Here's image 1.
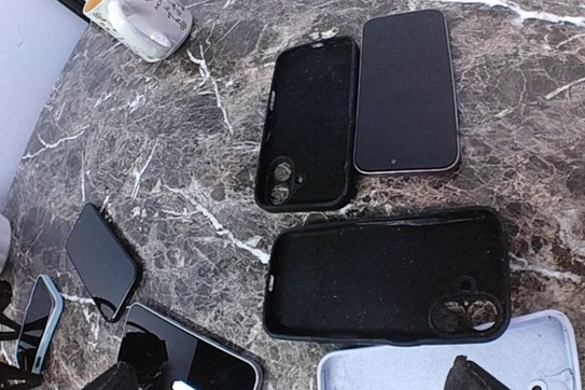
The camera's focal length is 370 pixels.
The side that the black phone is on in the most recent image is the left.
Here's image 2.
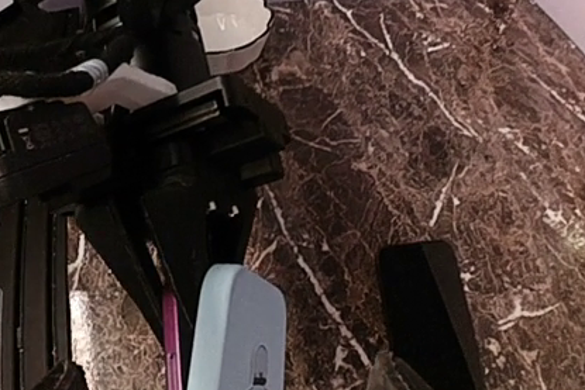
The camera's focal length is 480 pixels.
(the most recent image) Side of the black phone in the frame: right.
